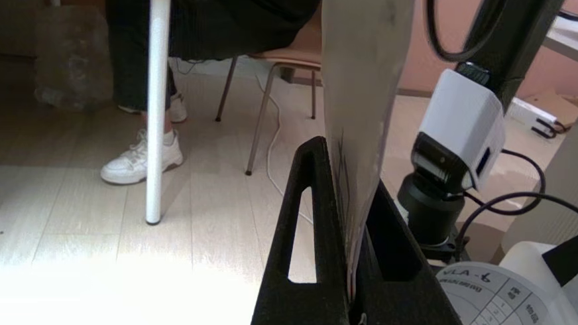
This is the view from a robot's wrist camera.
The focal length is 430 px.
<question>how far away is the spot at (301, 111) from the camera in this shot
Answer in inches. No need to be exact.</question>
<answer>83in.</answer>
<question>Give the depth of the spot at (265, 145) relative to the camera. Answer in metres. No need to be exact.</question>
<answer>1.78m.</answer>
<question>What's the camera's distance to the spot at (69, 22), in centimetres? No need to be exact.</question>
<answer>155cm.</answer>
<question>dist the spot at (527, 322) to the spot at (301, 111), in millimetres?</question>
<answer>1918mm.</answer>
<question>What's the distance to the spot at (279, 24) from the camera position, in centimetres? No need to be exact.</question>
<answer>122cm.</answer>
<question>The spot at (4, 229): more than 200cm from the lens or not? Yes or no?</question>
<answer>No.</answer>
